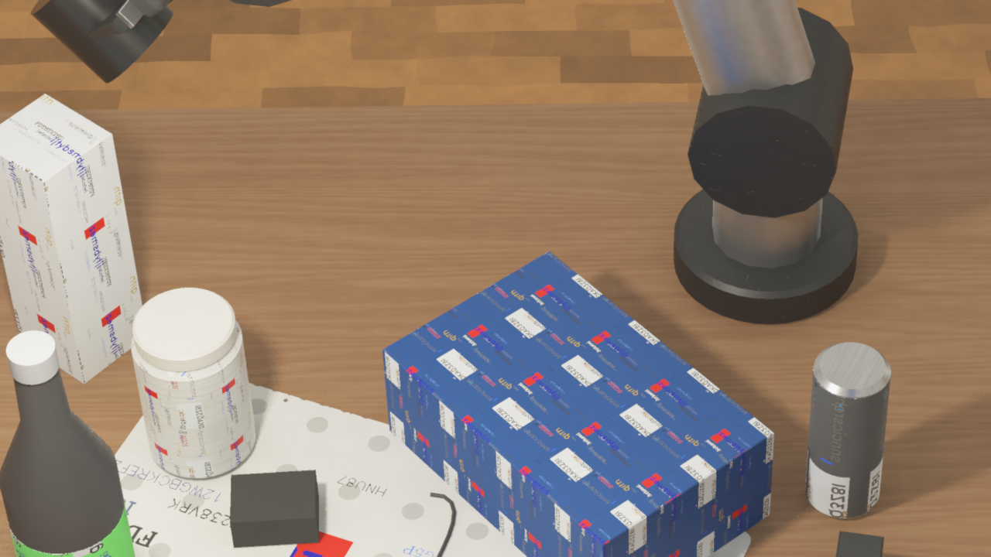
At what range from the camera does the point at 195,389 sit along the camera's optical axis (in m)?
1.92

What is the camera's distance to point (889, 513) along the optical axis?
1.95m

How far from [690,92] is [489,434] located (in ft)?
5.65

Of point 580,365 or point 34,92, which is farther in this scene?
point 34,92

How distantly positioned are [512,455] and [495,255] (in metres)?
0.31

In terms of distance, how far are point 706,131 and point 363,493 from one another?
1.190 feet

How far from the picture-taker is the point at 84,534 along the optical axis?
1743 millimetres

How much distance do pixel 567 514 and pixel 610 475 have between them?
0.149 feet

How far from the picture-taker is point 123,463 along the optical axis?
2.01 m

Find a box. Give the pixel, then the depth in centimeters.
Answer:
(66, 236), 197.0 centimeters

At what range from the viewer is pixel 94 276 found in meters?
2.02

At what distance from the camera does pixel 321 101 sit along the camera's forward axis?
11.728 ft

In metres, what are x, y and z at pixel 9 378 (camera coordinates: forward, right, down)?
(2.074, -0.370, 0.076)

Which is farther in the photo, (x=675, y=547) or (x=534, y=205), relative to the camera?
(x=534, y=205)

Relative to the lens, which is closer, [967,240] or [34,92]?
[967,240]

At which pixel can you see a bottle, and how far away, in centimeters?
(58, 467), 171.4 centimeters

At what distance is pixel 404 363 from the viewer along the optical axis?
1948 millimetres

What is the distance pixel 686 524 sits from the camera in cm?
187.8

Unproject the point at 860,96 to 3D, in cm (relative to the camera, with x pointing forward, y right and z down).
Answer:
(354.5, 47.6, -23.8)
